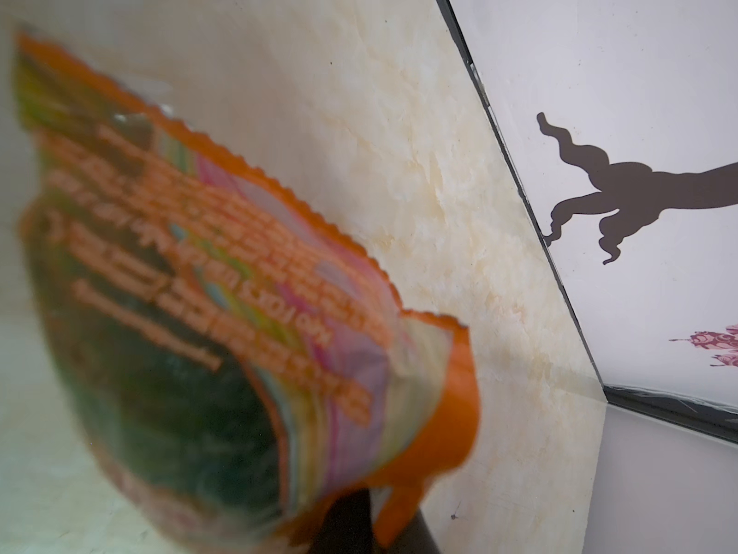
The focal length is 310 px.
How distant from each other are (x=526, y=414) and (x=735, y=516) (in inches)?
22.45

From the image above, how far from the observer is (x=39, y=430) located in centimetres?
9.7

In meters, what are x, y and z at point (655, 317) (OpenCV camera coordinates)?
(0.457, 0.060, 0.494)

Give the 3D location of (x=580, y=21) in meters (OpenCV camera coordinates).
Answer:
(0.163, -0.184, 0.229)

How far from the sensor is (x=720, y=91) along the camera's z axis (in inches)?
9.13

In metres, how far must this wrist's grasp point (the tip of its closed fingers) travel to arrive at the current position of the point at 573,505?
0.67

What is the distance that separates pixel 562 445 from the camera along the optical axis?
0.50 m

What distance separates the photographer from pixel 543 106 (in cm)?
29.4

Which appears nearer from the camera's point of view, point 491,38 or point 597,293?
point 491,38

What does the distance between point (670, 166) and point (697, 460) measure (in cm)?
67.4

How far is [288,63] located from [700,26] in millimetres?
283

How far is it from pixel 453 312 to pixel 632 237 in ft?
0.97

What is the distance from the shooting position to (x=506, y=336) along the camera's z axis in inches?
13.17

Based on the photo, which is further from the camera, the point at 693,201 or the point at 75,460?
the point at 693,201

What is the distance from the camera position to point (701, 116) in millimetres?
250

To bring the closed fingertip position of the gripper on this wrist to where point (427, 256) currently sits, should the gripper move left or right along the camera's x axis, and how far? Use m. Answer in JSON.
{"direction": "right", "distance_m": 0.046}

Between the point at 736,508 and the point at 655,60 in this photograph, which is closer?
the point at 655,60

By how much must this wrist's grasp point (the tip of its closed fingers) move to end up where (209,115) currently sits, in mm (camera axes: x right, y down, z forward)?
(-67, -111, 32)

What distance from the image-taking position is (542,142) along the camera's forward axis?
0.32 metres

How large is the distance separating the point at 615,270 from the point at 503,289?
243mm

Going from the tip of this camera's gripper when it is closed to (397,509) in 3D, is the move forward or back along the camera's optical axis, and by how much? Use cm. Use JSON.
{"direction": "back", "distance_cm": 3.1}

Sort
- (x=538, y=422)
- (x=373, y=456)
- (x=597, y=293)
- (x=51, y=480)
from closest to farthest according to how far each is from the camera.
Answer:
(x=373, y=456)
(x=51, y=480)
(x=538, y=422)
(x=597, y=293)

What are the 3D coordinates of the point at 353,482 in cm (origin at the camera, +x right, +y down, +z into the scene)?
(-0.4, 4.5, 7.4)

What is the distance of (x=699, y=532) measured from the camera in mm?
593

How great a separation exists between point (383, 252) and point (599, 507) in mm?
837

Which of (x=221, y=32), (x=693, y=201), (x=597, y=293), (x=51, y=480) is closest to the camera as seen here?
(x=51, y=480)

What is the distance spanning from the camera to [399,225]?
0.21 m
